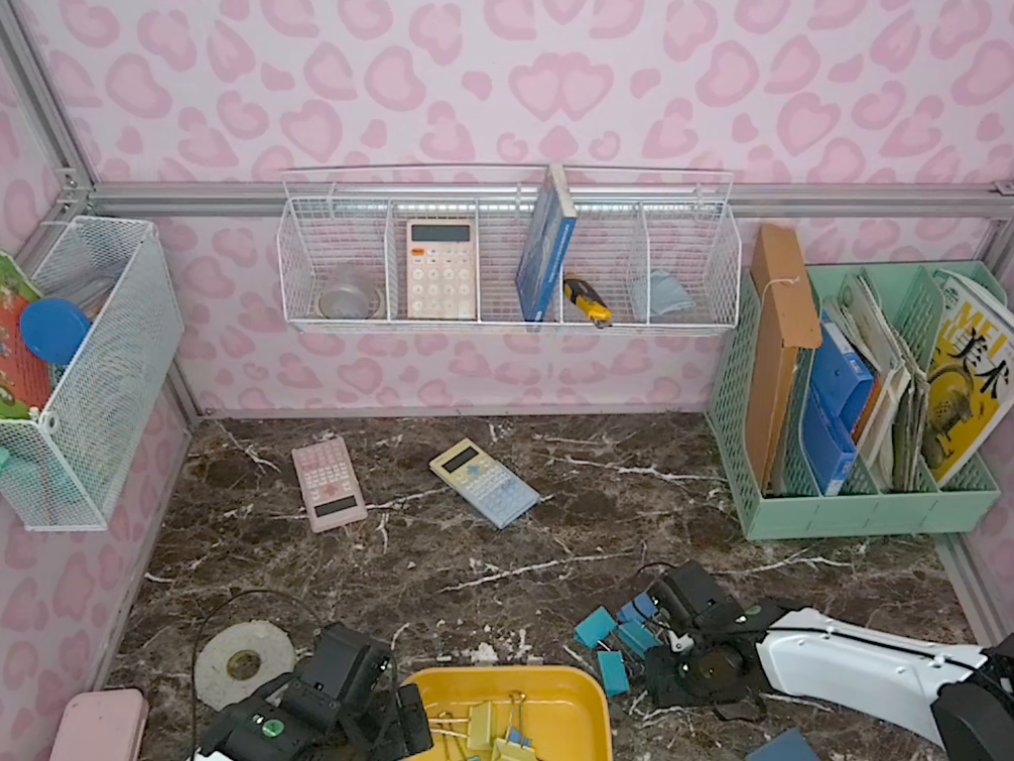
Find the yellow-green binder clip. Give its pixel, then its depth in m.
(479, 727), 0.884 m
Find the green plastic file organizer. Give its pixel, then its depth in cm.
(846, 401), 97.7 cm
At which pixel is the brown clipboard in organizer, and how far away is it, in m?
(784, 318), 0.856 m
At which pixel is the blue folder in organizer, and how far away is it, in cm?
(838, 385), 98.9 cm
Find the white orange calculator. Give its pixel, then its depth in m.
(440, 254), 0.955 m
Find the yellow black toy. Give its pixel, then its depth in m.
(590, 302), 0.951 m
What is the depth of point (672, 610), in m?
0.761
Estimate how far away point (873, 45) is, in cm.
85.9
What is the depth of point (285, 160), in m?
0.953
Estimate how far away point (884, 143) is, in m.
0.939
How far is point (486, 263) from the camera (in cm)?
102.9
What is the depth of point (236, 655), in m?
0.956
